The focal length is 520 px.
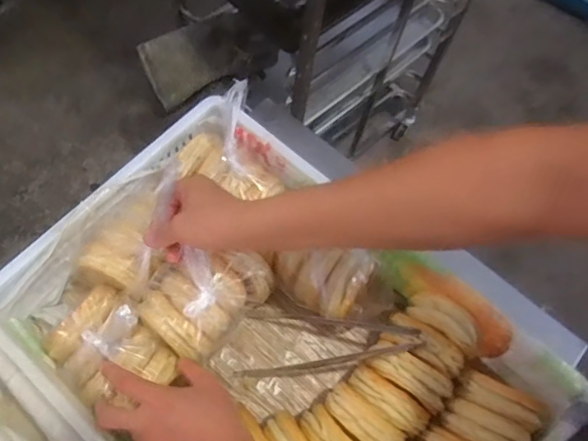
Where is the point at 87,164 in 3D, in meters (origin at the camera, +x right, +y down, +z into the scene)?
(-0.674, -0.181, 1.675)

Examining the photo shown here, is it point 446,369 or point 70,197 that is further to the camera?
point 70,197

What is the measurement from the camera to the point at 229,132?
66.4cm

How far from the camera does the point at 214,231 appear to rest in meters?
0.51

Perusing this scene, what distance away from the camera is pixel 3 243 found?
1538 mm

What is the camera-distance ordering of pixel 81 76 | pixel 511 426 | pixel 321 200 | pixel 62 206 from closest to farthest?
1. pixel 321 200
2. pixel 511 426
3. pixel 62 206
4. pixel 81 76

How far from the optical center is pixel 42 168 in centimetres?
168.5

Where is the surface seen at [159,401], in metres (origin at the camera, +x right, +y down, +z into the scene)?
(-0.135, 0.182, 0.522)

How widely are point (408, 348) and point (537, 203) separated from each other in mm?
273

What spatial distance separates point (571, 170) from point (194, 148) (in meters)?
0.45

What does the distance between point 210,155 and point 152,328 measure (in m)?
0.23

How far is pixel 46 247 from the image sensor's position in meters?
0.62

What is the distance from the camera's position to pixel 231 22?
4.083 ft

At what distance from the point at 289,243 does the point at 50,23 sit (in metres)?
1.70

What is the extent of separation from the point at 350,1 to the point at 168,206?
2.194 feet

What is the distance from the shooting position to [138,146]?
1.72 metres

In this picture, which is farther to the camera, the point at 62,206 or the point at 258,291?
the point at 62,206

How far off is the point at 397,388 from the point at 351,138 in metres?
1.25

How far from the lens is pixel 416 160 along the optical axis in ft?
1.42

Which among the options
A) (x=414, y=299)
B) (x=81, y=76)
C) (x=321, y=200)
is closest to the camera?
(x=321, y=200)

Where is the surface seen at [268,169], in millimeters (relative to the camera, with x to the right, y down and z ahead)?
(-35, -70, 715)

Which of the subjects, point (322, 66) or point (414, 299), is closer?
point (414, 299)

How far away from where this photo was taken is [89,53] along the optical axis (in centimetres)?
185.6
